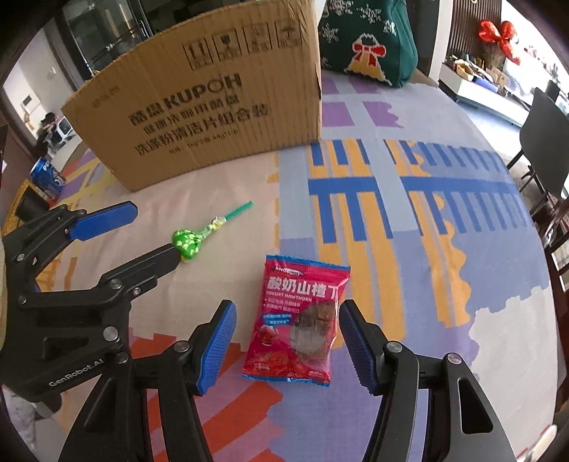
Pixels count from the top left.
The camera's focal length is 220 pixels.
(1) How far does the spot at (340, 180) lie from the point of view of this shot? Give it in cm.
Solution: Maybe 18.1 cm.
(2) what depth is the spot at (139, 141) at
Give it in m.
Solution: 0.153 m from the camera.
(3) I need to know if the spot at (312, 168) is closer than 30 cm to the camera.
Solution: yep
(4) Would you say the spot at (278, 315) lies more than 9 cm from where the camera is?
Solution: yep
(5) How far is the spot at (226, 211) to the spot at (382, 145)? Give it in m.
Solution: Looks like 0.168 m.
